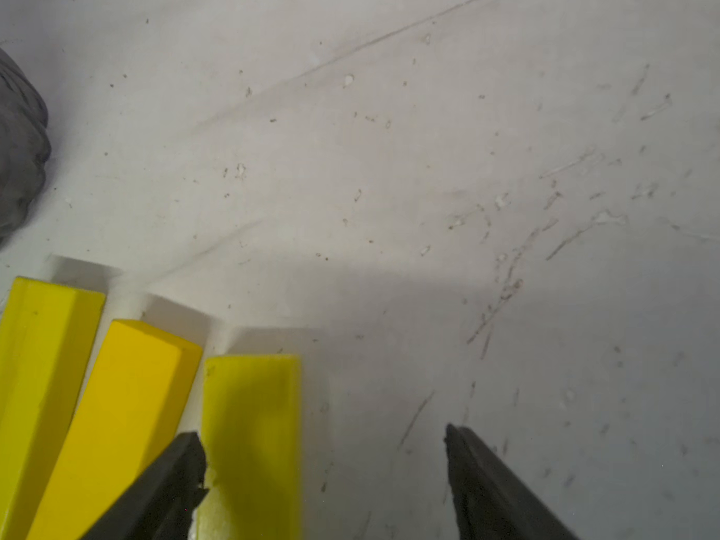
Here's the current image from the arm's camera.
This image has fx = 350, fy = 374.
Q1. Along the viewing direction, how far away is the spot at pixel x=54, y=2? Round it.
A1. Somewhere near 6 inches.

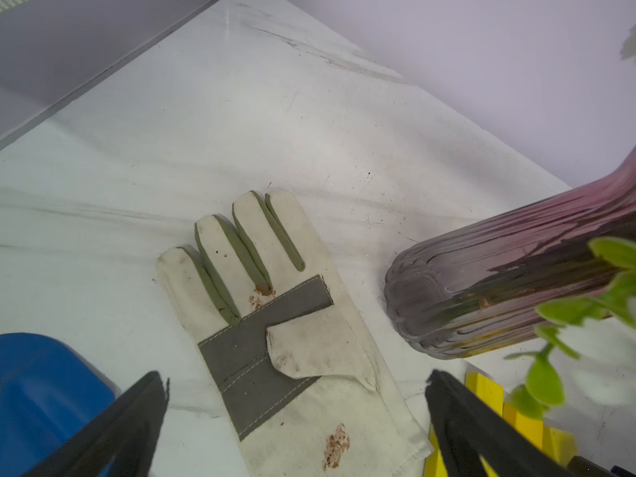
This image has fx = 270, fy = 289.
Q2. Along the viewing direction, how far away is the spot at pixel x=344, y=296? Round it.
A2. Somewhere near 10 inches.

